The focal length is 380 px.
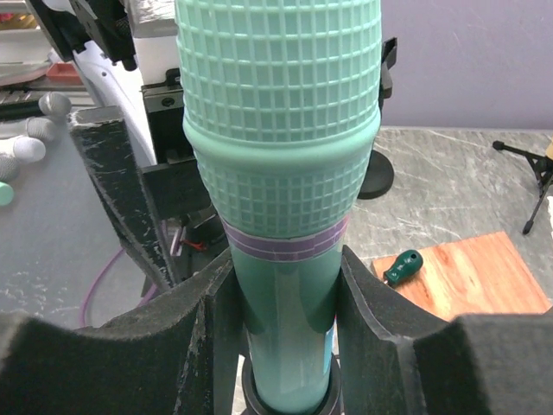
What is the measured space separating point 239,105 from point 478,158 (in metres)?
0.720

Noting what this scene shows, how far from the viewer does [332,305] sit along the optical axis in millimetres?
119

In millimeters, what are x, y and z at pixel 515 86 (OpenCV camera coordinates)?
(454, -231, 673)

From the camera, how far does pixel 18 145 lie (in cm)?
68.9

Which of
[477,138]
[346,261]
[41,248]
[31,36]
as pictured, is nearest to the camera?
[346,261]

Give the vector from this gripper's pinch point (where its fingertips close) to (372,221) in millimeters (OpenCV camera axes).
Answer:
(153, 5, 457)

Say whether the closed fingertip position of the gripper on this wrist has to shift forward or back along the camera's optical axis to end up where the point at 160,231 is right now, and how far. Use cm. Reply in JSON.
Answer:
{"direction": "forward", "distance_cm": 5.2}

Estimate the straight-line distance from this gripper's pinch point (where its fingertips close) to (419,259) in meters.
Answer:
0.416

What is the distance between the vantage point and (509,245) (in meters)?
0.549

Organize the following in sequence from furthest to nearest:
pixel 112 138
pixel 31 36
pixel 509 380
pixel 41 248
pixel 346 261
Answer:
pixel 31 36 > pixel 41 248 > pixel 112 138 > pixel 346 261 > pixel 509 380

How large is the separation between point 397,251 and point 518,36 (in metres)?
0.421

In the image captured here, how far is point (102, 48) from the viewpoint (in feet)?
0.921

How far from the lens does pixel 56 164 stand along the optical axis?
2.362 feet

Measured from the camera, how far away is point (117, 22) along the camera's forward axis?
0.845 feet

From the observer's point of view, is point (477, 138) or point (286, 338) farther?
point (477, 138)

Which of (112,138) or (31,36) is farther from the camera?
(31,36)

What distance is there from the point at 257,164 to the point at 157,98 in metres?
0.134

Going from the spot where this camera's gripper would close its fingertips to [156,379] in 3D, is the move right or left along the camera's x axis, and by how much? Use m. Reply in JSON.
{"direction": "left", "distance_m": 0.025}

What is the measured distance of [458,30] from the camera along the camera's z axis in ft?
1.967

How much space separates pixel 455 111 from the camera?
0.731 meters

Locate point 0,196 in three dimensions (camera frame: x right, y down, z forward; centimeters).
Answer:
(-44.9, -1.8, 64.3)

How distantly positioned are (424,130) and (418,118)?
0.047 m

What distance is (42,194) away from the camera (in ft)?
2.233

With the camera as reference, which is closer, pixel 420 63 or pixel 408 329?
pixel 408 329

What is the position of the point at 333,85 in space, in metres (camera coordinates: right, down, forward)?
(0.010, -0.021, 0.065)

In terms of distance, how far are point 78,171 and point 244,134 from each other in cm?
73.1

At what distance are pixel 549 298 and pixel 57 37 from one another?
28.89 inches
